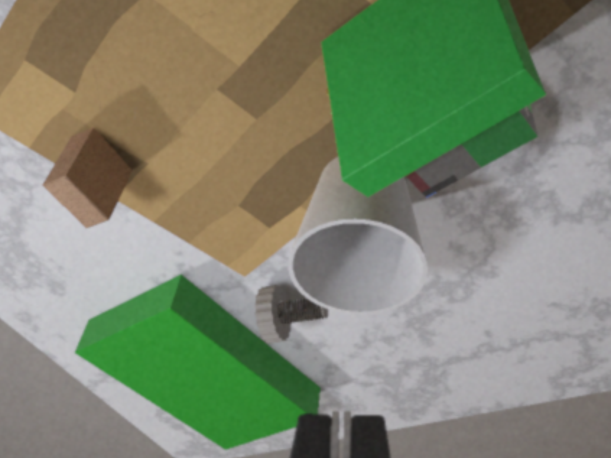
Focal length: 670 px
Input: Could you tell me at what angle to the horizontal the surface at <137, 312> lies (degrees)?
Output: 90°.
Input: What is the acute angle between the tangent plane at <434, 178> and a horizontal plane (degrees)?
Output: 0°.
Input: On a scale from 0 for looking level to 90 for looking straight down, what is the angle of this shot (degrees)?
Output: 46°.
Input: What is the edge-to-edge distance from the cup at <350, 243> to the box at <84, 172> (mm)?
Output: 128 millimetres.
